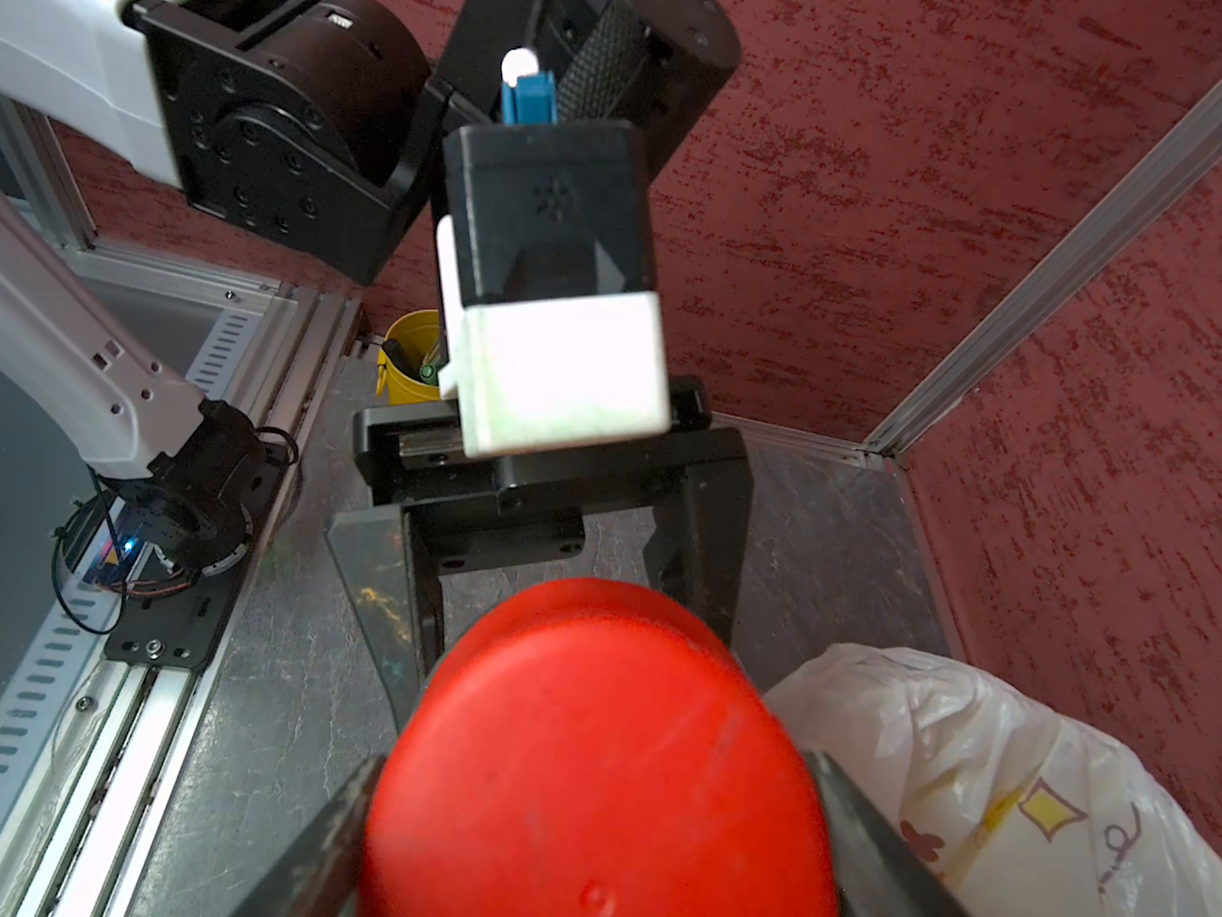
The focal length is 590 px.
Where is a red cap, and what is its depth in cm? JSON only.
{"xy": [598, 836], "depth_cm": 7.2}
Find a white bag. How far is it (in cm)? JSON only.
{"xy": [1027, 807], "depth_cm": 26.4}
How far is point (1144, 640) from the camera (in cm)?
49.7
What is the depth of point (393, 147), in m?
0.188
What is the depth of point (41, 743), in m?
0.405
